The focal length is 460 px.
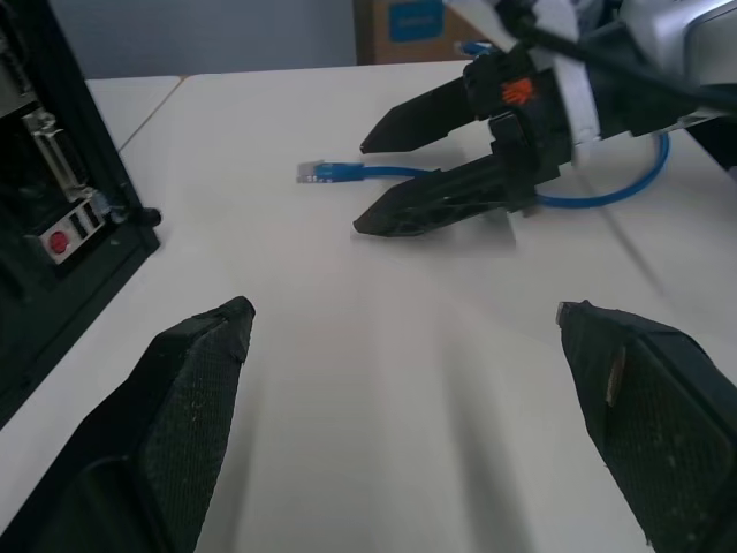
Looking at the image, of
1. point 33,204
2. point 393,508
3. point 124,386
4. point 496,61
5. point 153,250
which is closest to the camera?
point 124,386

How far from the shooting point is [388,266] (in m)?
0.21

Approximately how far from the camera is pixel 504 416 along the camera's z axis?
0.16m

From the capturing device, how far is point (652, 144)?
28.4 centimetres

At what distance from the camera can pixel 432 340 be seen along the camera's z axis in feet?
0.60

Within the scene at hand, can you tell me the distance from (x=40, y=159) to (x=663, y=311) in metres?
0.26

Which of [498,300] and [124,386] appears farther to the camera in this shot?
[498,300]

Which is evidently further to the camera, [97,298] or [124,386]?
[97,298]

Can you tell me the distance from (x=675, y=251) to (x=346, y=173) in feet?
0.58

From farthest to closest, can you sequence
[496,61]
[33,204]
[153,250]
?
1. [153,250]
2. [496,61]
3. [33,204]

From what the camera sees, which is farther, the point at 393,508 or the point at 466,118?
the point at 466,118

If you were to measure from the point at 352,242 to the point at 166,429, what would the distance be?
0.17 meters

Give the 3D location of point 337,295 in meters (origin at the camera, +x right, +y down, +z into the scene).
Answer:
(-0.014, 0.007, 0.203)

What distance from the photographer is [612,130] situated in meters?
0.19

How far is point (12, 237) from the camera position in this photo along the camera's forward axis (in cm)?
16.4

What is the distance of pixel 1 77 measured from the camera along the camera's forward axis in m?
0.16

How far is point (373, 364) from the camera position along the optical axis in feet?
0.58

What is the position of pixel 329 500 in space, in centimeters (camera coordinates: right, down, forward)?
(-1.2, 6.9, 14.1)

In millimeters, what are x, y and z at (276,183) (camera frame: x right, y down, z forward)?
(-55, -57, 273)

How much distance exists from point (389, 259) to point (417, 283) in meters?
0.02

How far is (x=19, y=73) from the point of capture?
0.527 feet

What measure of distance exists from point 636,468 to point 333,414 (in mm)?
107

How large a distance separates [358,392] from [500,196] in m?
0.10
